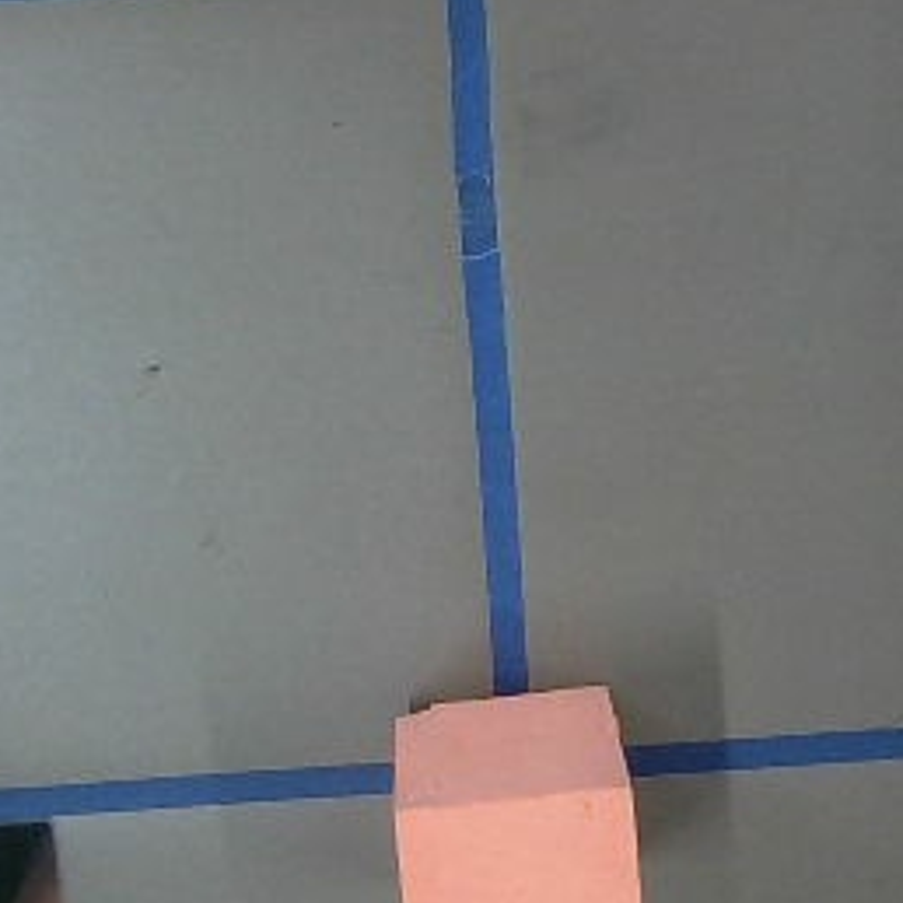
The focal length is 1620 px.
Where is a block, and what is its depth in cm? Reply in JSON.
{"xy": [512, 796], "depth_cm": 41.4}
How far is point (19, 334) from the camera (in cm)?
44.9
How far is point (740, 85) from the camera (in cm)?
43.4
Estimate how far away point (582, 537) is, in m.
0.462
